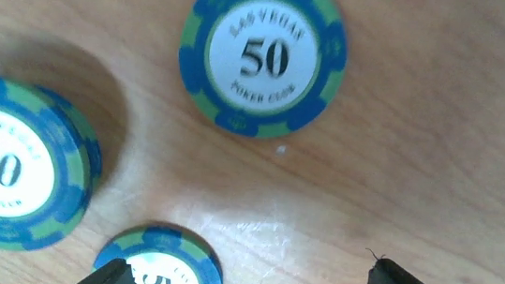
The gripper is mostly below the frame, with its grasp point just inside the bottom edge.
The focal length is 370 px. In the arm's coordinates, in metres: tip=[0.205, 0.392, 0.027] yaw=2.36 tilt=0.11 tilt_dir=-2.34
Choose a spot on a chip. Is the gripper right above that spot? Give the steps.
Chip: at (262, 53)
Going straight down, the gripper lands at: (250, 246)
Offset right in the image ≈ 0.002 m
Offset up in the image ≈ 0.056 m
Image right, in the arm's axes = (cos(yaw), sin(yaw)) = (cos(2.36), sin(2.36)) = (-0.710, 0.704)
Image up, in the arm's axes = (-sin(yaw), cos(yaw)) = (-0.704, -0.710)
Move = offset right × image right + offset up × image up = 0.002 × (-0.710, 0.704) + 0.056 × (-0.704, -0.710) = (-0.041, -0.038) m
Target = tip + move = (0.205, 0.392) + (-0.041, -0.038) = (0.164, 0.354) m
Distance to move = √((-0.041)² + (-0.038)²) = 0.056 m
Lined up (within 0.02 m)? 0.056 ≥ 0.02, so no
